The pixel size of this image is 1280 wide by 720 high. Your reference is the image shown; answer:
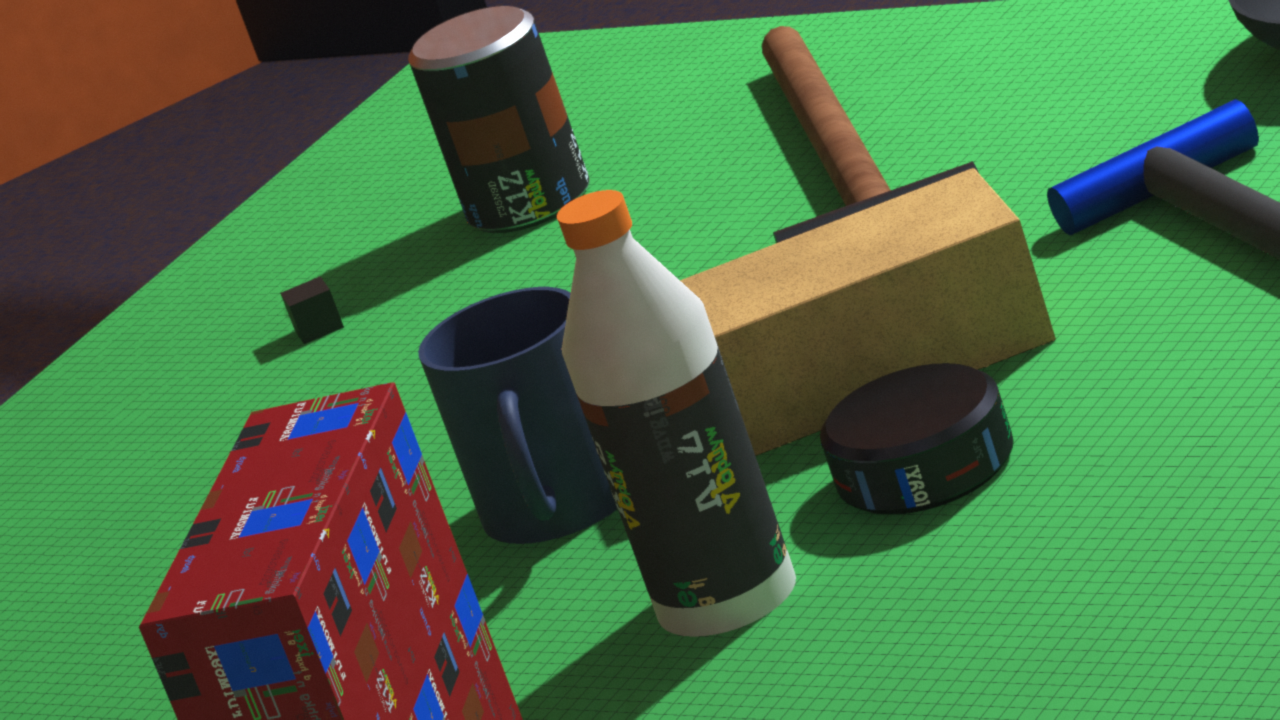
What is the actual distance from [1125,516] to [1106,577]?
5.1 centimetres

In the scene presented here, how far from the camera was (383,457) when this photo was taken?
1.645m

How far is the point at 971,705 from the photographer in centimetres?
170.3

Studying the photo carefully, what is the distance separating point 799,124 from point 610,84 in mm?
188

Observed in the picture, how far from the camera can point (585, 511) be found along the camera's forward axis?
1957 millimetres

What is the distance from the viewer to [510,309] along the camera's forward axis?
1.993m

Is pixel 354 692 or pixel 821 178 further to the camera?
pixel 821 178

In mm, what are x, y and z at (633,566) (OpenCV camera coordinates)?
(-3, 96, 1909)

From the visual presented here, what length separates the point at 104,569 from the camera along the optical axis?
2.088m

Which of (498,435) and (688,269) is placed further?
(688,269)

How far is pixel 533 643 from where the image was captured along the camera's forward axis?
1872 millimetres

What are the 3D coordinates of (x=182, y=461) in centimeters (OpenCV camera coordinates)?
(-24.2, 5.4, 217.8)

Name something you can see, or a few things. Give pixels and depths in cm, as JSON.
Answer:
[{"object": "mug", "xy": [517, 416], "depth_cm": 190.6}]

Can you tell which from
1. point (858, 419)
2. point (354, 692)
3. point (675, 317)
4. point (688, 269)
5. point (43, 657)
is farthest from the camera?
point (688, 269)

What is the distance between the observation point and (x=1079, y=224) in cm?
207.2

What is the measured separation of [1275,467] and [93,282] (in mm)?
2922

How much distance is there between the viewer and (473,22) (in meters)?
2.314

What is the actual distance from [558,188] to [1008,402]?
17.61 inches
